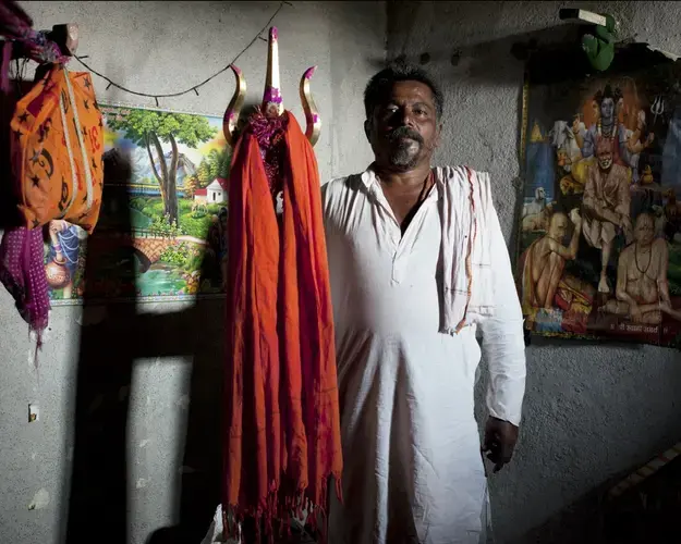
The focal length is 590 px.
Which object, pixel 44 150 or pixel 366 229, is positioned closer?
pixel 44 150

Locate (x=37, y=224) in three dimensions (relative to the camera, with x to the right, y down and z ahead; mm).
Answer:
(-653, -102, 1278)

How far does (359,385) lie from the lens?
157cm

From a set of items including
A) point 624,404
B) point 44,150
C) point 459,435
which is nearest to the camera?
point 44,150

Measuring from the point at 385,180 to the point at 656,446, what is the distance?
3.72ft

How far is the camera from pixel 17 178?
1218mm

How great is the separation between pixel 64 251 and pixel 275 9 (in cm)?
114

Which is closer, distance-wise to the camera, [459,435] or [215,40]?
[459,435]

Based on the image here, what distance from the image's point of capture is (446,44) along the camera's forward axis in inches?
90.1

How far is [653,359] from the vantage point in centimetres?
177

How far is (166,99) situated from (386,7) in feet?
3.63

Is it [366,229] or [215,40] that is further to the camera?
[215,40]

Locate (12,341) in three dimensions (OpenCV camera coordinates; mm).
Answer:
(-941, 199, 1702)

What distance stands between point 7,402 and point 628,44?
2.12m

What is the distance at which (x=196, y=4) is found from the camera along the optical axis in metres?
1.97

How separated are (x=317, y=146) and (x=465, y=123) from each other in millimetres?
577

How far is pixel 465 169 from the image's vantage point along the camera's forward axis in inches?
65.9

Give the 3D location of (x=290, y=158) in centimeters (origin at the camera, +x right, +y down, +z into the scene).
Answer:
(-12, -28, 145)

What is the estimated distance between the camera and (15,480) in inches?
67.7

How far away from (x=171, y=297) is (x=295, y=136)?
80cm

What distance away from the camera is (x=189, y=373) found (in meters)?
2.04

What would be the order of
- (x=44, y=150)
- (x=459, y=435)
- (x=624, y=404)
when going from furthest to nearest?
(x=624, y=404), (x=459, y=435), (x=44, y=150)

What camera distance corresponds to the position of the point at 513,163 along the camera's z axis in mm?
2080
